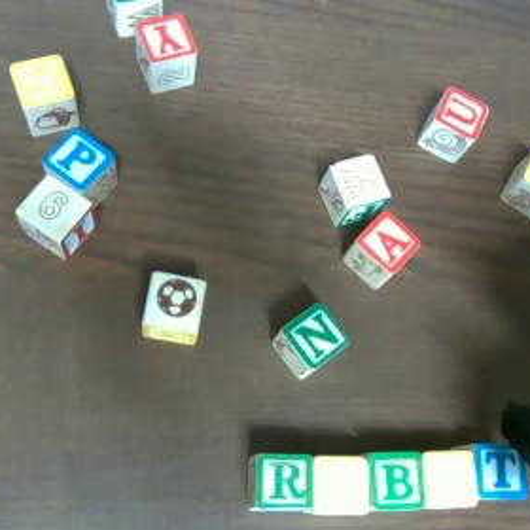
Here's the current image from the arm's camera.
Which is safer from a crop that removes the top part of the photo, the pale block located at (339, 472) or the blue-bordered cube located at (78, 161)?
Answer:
The pale block
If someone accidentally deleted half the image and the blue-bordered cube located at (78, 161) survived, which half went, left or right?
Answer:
Right
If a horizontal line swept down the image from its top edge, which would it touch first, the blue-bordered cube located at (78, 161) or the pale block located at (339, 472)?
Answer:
The blue-bordered cube
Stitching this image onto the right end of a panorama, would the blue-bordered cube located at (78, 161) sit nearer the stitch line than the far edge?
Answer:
Yes
